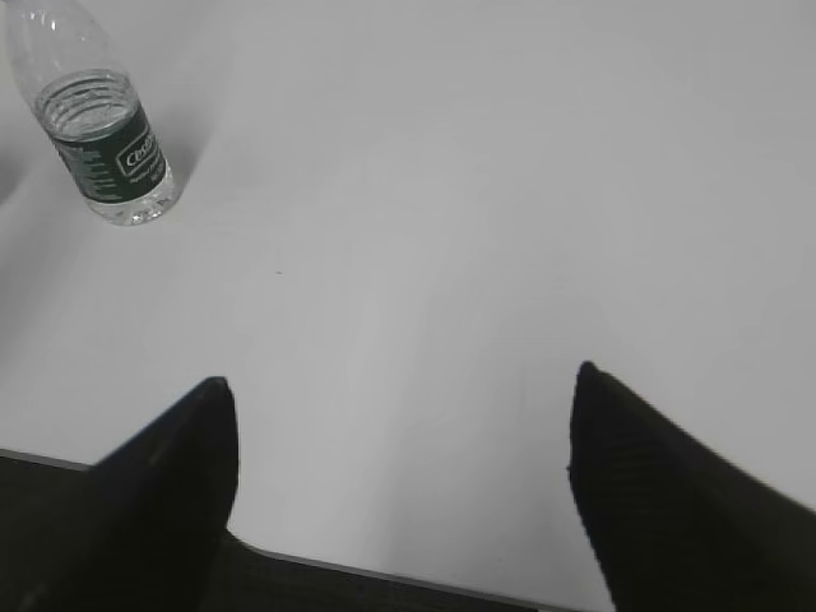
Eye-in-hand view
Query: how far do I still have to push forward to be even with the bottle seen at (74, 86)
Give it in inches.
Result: 10.6 inches
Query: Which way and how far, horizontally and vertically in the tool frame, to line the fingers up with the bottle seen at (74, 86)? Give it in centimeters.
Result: 17.8 centimeters to the left, 2.8 centimeters up
